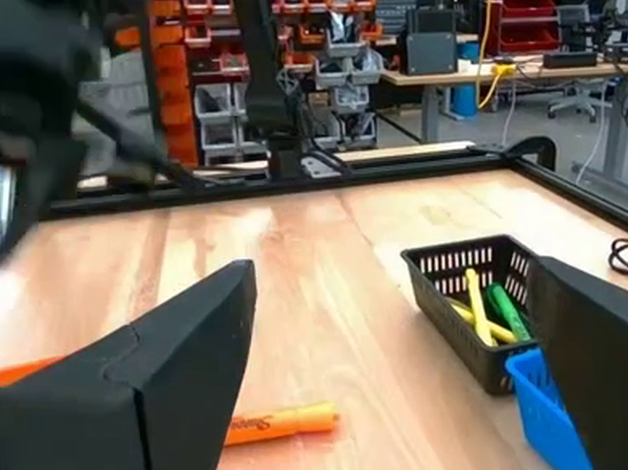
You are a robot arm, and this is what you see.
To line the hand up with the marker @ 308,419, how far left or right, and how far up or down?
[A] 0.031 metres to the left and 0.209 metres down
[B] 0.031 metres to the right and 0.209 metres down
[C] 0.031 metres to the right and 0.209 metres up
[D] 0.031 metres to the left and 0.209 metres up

A

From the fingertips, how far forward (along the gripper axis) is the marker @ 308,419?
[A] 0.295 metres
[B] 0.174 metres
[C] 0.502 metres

B

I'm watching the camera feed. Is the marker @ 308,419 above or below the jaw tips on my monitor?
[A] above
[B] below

B

